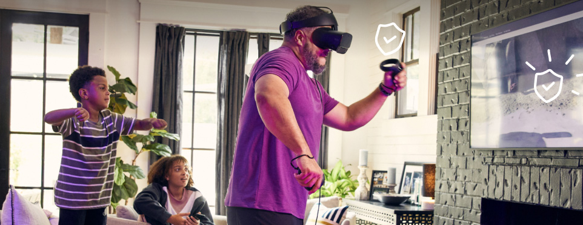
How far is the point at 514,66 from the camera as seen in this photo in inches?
113

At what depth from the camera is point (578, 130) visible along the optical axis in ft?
7.95

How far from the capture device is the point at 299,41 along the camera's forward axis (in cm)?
143

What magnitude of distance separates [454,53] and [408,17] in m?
2.05

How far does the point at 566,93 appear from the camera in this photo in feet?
8.22

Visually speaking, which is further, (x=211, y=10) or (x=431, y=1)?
(x=211, y=10)

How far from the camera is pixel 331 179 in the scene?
532 centimetres

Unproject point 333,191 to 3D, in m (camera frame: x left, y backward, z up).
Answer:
(-0.42, -5.15, -0.79)

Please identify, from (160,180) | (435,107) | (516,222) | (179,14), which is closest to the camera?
(516,222)

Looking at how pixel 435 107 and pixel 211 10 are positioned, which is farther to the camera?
pixel 211 10

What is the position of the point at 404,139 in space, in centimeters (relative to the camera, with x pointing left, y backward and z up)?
(-109, -498, -26)

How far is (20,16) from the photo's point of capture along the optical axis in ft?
16.7

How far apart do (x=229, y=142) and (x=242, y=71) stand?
785 mm

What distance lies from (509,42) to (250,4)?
3331mm

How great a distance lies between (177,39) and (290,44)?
4305mm

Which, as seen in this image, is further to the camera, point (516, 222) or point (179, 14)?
point (179, 14)

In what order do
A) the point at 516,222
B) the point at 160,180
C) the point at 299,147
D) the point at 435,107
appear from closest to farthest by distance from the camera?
the point at 299,147 → the point at 516,222 → the point at 160,180 → the point at 435,107

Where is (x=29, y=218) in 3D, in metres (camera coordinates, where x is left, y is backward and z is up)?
(1.29, -2.53, -0.52)

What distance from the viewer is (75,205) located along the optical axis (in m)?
2.22

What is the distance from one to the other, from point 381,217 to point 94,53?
321 centimetres

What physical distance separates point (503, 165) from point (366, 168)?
7.42 ft

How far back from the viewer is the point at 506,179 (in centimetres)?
286

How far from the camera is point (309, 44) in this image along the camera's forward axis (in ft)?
4.69
